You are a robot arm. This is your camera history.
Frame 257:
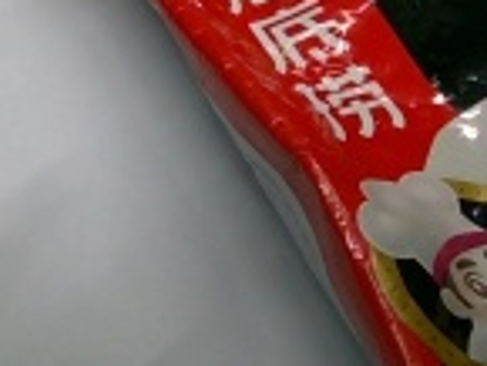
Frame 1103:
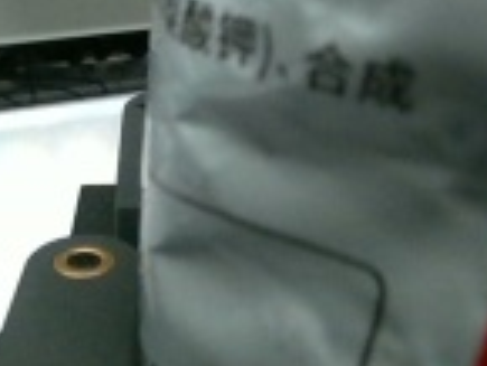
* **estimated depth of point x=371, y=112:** 49 mm
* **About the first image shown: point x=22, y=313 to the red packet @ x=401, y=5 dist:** 100 mm
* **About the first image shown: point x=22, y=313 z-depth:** 140 mm
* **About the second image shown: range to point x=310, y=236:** 54 mm
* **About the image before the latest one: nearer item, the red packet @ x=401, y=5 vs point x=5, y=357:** point x=5, y=357
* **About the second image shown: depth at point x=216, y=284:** 60 mm
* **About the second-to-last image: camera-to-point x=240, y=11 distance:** 154 mm
